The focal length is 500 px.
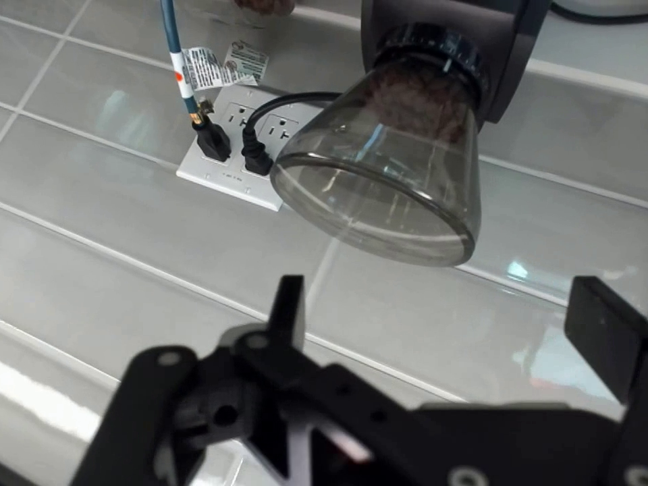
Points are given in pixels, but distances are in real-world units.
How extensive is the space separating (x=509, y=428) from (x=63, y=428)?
1.478 ft

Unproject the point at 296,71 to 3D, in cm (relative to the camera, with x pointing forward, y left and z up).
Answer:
(50.9, 2.8, 17.5)

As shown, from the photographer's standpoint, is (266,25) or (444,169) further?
(266,25)

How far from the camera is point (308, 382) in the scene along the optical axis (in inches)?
3.69

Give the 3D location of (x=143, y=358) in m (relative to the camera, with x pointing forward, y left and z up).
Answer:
(0.109, 0.039, -0.025)

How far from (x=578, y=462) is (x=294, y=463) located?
0.172 feet

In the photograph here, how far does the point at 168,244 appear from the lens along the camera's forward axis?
0.475 metres

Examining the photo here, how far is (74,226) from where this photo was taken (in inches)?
19.83

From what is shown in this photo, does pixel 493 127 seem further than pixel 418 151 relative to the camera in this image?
Yes

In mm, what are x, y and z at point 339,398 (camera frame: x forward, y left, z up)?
(89, -3, -28)

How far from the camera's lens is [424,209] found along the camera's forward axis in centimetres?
27.8

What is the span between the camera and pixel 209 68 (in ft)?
1.327

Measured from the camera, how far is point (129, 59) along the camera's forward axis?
564 millimetres

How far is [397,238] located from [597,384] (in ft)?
0.660

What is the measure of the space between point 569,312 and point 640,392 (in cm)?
7.2

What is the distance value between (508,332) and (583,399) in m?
0.071

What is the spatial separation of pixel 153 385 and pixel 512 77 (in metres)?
0.296

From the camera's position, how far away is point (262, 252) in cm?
45.3

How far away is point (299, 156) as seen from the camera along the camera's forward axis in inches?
10.59

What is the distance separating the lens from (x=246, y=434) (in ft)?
0.383

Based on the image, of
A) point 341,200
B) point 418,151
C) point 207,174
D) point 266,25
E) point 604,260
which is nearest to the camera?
point 418,151

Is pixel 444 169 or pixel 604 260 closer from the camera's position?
pixel 444 169

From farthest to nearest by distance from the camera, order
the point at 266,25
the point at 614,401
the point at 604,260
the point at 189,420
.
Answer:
1. the point at 266,25
2. the point at 604,260
3. the point at 614,401
4. the point at 189,420
